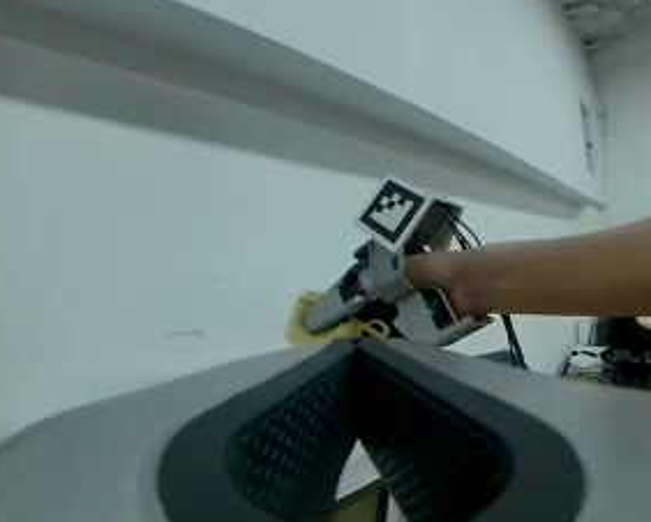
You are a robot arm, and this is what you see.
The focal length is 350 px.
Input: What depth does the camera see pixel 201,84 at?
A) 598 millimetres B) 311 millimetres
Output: A
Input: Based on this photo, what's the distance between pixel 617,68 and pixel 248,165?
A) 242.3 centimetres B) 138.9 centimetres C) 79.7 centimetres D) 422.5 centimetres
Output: D
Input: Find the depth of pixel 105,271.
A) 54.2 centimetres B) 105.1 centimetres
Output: A
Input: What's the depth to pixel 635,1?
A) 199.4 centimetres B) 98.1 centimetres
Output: A
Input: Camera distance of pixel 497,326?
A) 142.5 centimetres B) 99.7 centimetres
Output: A
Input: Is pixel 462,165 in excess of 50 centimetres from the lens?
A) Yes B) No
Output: A
